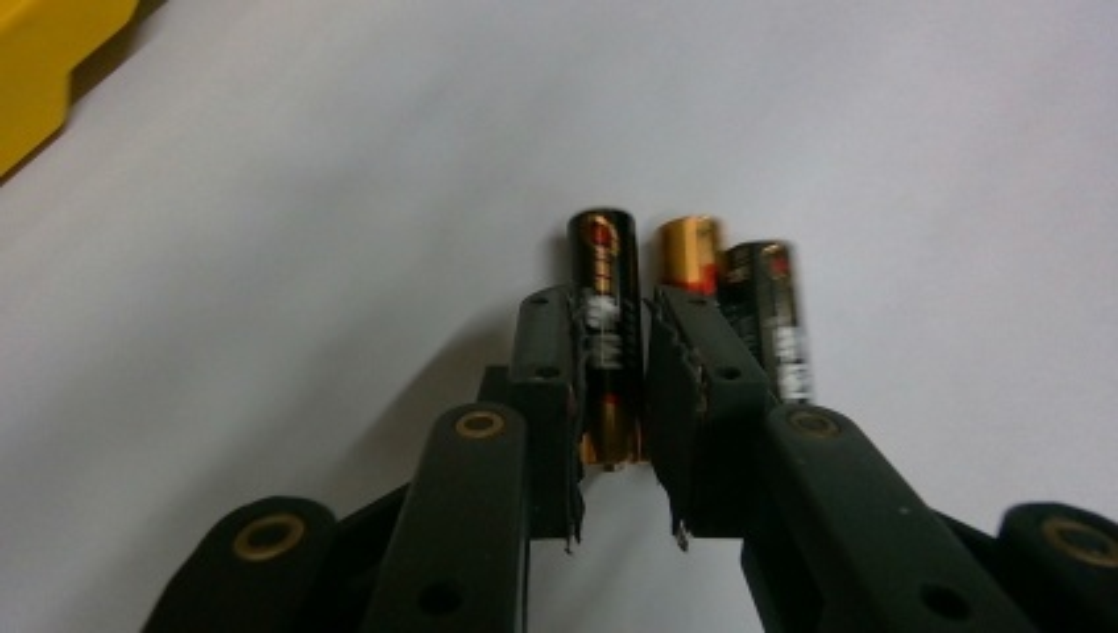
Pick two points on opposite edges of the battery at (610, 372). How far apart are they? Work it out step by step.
True span ≈ 4.3 cm
Endpoints: (600, 209), (616, 467)
Apparent span = √((616 − 600)² + (467 − 209)²) = 258 px
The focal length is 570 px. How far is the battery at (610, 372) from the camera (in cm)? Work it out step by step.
Depth = focal length × true span ÷ apparent span = 570 × 4.3 ÷ 258 = 9.5 cm
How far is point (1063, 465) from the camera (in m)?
0.122
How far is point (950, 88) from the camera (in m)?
0.142
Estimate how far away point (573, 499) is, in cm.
8.0
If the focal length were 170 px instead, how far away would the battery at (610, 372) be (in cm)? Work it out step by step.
Depth = focal length × true span ÷ apparent span = 170 × 4.3 ÷ 258 = 2.8 cm
